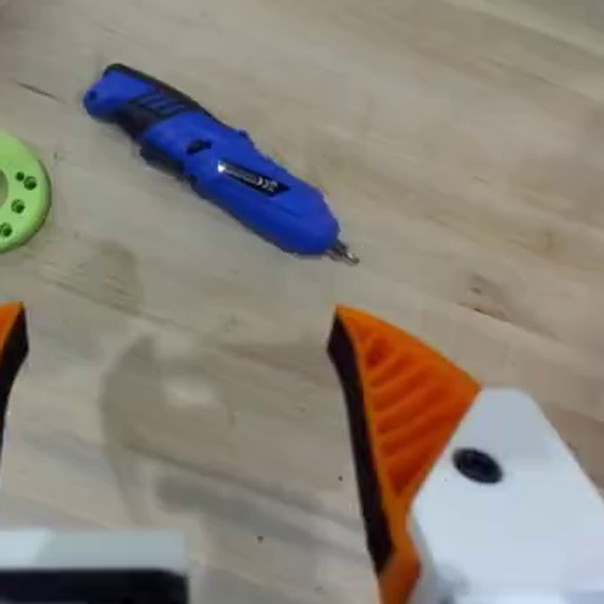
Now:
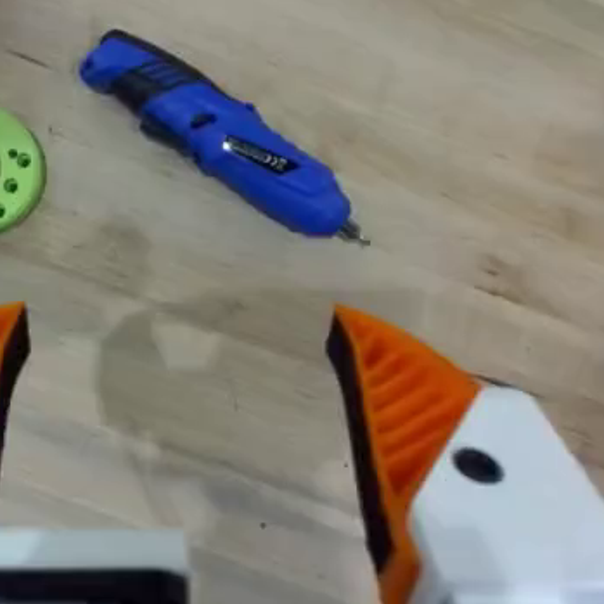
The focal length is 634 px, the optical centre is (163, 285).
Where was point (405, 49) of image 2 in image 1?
[389, 82]
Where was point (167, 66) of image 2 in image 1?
[165, 96]
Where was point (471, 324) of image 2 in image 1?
[458, 340]
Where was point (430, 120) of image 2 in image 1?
[413, 147]
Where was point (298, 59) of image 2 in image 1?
[288, 91]
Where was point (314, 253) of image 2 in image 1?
[305, 272]
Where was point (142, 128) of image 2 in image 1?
[142, 155]
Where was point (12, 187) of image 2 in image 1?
[19, 208]
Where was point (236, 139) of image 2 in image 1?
[230, 163]
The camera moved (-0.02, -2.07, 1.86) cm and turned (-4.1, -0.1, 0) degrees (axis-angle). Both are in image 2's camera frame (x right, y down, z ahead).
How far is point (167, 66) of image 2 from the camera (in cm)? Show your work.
Match in image 1: (165, 96)
Lens distortion: small
Corrected for the turn = (165, 96) rotated by (4.1, 0.1, 0) degrees = (166, 45)
Parallax in y = 45 - 66 = -21 px
Pixels from centre = 45 - 285 = -240 px
Depth = (focal length * move down - pixels from centre * move ahead) / parallax = (634 * (-2.07) - (-240) * 1.86) / (-21) = (-1312.38 - (-446.4)) / (-21) = -865.98 / (-21) = 41.2 cm
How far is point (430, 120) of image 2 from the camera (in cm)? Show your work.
Match in image 1: (413, 147)
Lens distortion: small
Corrected for the turn = (413, 147) rotated by (4.1, 0.1, 0) degrees = (419, 99)
Parallax in y = 99 - 120 = -21 px
Pixels from centre = 99 - 285 = -186 px
Depth = (focal length * move down - pixels from centre * move ahead) / parallax = (634 * (-2.07) - (-186) * 1.86) / (-21) = (-1312.38 - (-345.96)) / (-21) = -966.42 / (-21) = 46.0 cm
